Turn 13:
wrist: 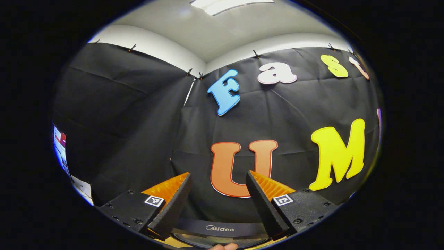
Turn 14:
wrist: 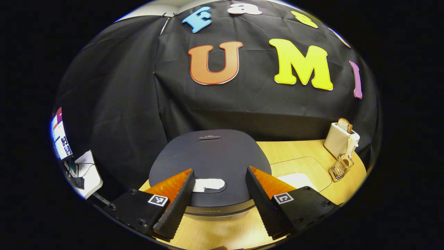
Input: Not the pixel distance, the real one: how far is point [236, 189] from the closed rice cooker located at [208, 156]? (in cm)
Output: Roughly 8.6 centimeters.
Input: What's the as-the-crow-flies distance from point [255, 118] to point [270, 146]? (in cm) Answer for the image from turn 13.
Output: Roughly 16.5 centimeters.
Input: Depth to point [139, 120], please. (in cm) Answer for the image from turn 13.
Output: Roughly 54.0 centimeters.
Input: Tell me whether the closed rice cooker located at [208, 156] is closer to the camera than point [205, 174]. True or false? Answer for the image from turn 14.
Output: False.
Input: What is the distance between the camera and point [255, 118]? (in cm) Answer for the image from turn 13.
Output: Roughly 49.6 centimeters.
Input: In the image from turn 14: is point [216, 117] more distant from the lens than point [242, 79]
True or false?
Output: True.
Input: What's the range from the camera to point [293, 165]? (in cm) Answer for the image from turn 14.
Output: Roughly 35.0 centimeters.
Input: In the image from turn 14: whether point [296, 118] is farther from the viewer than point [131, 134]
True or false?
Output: False.
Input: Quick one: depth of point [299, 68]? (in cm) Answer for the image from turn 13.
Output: Roughly 41.1 centimeters.
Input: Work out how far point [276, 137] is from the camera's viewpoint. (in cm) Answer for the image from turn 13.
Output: Roughly 40.2 centimeters.
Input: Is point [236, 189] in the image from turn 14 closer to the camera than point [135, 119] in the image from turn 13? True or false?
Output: True.
